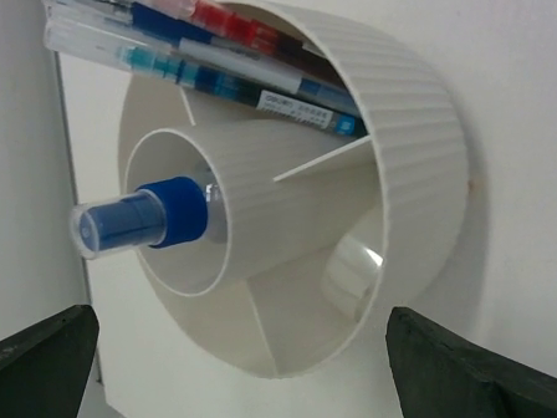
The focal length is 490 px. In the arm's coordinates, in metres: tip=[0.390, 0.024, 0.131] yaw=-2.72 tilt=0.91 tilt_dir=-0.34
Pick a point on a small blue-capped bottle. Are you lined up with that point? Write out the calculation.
Small blue-capped bottle: pixel (178, 209)
Going straight down, the gripper lands at: (423, 239)
Error right in the picture ≈ -0.023 m
Error up in the picture ≈ 0.032 m
Picture right, in the arm's axes = (cos(yaw), sin(yaw)) = (cos(-2.72), sin(-2.72)) = (-0.912, -0.409)
Picture up, in the arm's axes = (-sin(yaw), cos(yaw)) = (0.409, -0.912)
Move = error right × picture right + error up × picture up = -0.023 × (-0.912, -0.409) + 0.032 × (0.409, -0.912) = (0.034, -0.020) m
Goal = tip + move = (0.390, 0.024) + (0.034, -0.020) = (0.424, 0.004) m
Distance to move = √(0.034² + (-0.020)²) = 0.039 m
Lined up (within 0.02 m)? 0.039 ≥ 0.02, so no
